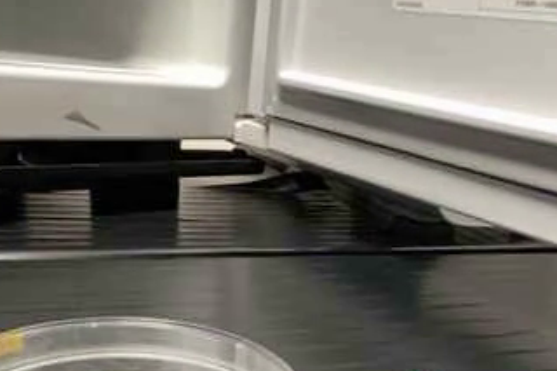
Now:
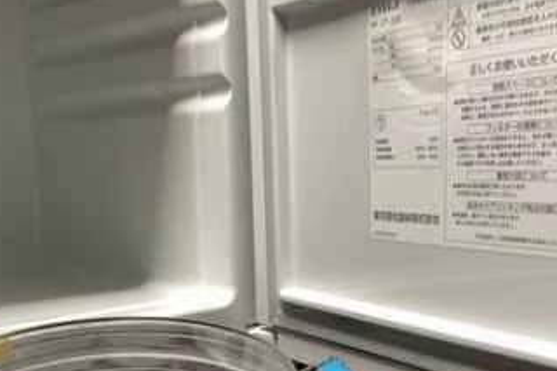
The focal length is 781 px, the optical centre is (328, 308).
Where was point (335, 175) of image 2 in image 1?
out of view
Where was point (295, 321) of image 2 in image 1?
[292, 109]
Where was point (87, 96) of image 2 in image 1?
out of view
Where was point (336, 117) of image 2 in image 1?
out of view
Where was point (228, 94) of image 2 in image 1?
out of view
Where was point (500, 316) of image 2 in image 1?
[528, 95]
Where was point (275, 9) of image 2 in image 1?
out of view
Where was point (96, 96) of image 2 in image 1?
out of view
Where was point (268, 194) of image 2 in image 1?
out of view
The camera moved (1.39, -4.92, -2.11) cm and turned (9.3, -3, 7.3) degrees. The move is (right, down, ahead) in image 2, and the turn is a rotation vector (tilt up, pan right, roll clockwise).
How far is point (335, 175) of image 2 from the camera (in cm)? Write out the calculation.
Same point in image 1: out of view, so can't triangulate
Depth by eye ~ 45.1 cm
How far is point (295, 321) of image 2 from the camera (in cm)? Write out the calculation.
Same point in image 1: (292, 109)
Lens distortion: small
Corrected for the turn = (292, 109) rotated by (-9.3, 3, -7.3) degrees = (317, 243)
Parallax in y = 243 - 321 = -78 px
Pixels from centre = 243 - 308 = -65 px
Depth = (focal length * move down - pixels from centre * move ahead) / parallax = (781 * (-4.92) - (-65) * (-2.11)) / (-78) = (-3842.52 - 137.15) / (-78) = -3979.67 / (-78) = 51.0 cm
